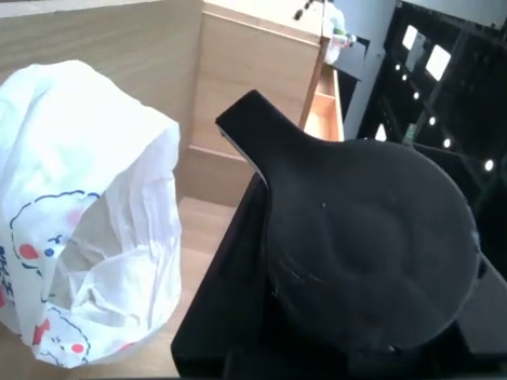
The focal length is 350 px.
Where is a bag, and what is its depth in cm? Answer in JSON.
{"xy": [69, 150], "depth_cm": 26.6}
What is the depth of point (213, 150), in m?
0.85
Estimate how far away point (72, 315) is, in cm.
38.3
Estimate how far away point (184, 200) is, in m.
0.88
